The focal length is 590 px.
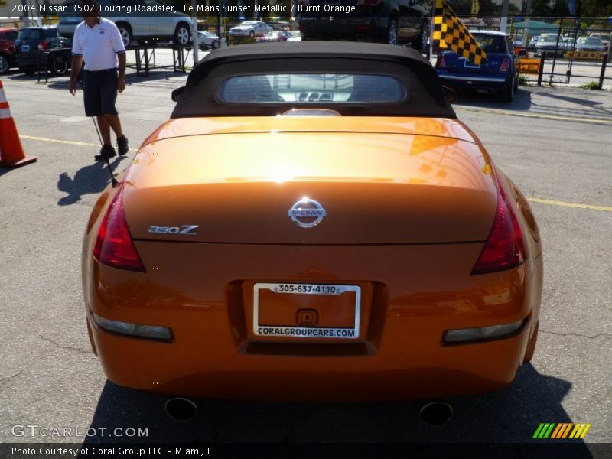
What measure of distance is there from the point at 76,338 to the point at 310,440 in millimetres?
1461

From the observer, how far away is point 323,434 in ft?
7.87

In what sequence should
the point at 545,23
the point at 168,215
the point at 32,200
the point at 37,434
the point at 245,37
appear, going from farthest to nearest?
1. the point at 545,23
2. the point at 245,37
3. the point at 32,200
4. the point at 37,434
5. the point at 168,215

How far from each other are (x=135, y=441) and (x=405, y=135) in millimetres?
1692

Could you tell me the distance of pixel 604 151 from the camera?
8.06 meters

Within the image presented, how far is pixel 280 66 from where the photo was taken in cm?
323

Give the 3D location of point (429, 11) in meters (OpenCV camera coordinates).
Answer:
(5.26, -9.31, 25.28)

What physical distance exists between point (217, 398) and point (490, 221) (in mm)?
1119

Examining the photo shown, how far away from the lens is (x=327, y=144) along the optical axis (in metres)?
2.37

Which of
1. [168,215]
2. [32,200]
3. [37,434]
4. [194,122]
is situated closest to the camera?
[168,215]

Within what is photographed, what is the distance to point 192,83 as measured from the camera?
3.17 m

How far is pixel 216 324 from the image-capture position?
6.34ft

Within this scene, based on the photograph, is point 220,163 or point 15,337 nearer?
point 220,163

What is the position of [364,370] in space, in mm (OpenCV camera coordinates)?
(192, 464, 1949)

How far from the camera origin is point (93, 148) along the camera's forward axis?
779 centimetres

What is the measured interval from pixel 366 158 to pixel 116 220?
36.8 inches

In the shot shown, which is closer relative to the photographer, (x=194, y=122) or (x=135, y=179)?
(x=135, y=179)

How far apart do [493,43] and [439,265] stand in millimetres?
12609

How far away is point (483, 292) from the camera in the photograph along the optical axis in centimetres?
194

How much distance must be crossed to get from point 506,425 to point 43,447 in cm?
186

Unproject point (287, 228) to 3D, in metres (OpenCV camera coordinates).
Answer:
(-0.06, 0.00, 1.93)

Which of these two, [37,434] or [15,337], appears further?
[15,337]

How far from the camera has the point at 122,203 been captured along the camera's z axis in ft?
6.92
